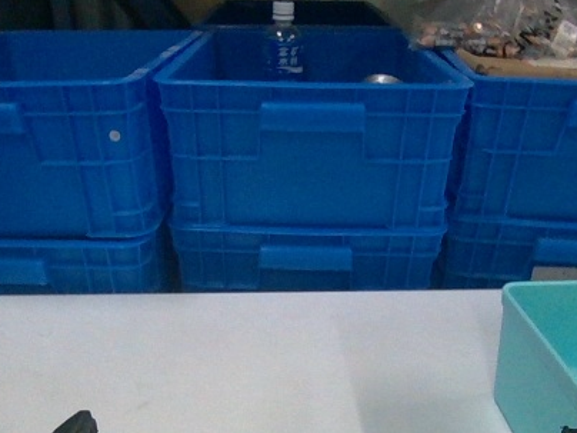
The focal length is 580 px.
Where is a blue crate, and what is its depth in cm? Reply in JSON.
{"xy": [330, 152], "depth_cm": 58.4}
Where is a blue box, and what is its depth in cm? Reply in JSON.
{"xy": [556, 149], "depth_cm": 61.4}
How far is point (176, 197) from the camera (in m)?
0.618
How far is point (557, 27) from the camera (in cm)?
76.0
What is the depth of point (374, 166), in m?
0.593
